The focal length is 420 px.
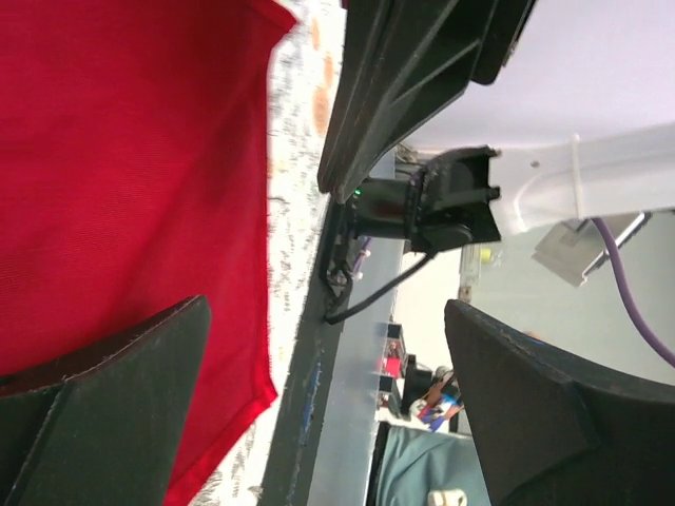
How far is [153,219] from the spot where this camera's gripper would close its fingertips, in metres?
0.073

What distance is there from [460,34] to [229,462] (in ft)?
0.783

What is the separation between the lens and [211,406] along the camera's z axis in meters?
0.206

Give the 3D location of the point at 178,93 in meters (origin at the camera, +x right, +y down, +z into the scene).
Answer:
(-0.059, -0.065, 0.162)

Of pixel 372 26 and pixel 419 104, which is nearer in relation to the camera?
pixel 372 26

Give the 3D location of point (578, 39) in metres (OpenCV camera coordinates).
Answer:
(0.319, -0.278, 0.522)

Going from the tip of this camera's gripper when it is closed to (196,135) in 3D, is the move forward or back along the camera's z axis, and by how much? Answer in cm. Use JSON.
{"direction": "forward", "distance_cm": 2.7}

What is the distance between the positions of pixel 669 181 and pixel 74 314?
0.366 metres

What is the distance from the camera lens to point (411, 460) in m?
1.062

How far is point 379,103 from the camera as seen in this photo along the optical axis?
0.137m

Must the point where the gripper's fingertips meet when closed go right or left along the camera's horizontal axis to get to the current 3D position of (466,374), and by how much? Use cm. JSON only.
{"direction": "right", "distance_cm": 4.3}

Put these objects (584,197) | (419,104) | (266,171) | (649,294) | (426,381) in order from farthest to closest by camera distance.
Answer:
1. (649,294)
2. (426,381)
3. (584,197)
4. (266,171)
5. (419,104)

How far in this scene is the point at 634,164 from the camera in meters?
0.296

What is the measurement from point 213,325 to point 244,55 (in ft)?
0.447

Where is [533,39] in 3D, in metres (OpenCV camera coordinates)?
(0.266, -0.284, 0.533)

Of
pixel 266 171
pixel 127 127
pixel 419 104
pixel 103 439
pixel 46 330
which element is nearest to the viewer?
pixel 103 439

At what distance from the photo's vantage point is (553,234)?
39.86 inches

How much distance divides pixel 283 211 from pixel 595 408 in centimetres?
23.2

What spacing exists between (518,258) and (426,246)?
2.608m

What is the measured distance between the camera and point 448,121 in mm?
699

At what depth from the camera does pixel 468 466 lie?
102.5 cm

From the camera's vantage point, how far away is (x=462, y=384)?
0.418 ft

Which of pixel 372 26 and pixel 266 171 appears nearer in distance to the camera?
pixel 372 26

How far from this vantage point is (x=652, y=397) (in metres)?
0.060

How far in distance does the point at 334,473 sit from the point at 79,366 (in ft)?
1.541

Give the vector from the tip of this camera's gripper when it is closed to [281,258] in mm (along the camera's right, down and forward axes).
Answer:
(-31, -17, 131)

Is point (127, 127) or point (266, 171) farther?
point (266, 171)
